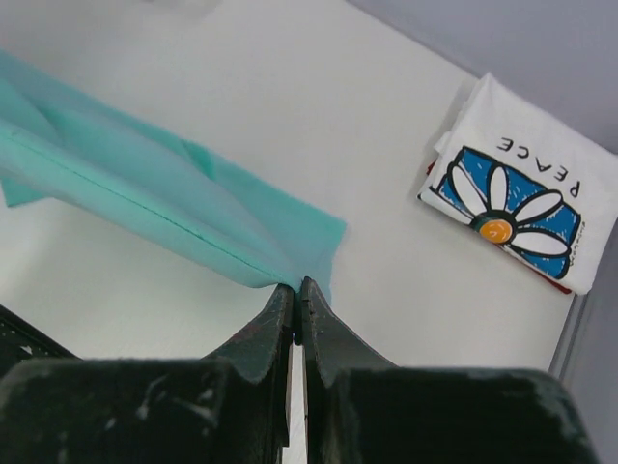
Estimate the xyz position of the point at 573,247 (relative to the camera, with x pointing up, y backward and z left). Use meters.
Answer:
(-0.018, -0.518, -0.366)

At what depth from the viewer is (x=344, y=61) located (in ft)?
2.086

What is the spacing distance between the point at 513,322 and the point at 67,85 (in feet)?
2.403

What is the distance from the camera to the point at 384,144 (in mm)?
596

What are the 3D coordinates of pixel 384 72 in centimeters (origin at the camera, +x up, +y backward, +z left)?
(27.7, -64.0, -12.9)

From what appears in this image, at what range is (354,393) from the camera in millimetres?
33

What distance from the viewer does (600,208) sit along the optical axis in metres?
0.537

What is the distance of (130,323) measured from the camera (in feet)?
1.543

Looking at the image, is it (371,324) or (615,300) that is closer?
(371,324)

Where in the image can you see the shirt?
(145, 193)

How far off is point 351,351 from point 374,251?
1.535 feet

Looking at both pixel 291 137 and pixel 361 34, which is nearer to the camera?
pixel 291 137

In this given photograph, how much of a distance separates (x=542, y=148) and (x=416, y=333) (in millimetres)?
328

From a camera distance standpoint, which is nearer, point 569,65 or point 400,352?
point 400,352

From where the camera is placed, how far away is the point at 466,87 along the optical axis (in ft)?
2.144

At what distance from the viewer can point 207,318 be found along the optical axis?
1.587 feet

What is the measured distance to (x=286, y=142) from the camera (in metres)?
0.574

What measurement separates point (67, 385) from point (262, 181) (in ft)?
1.728
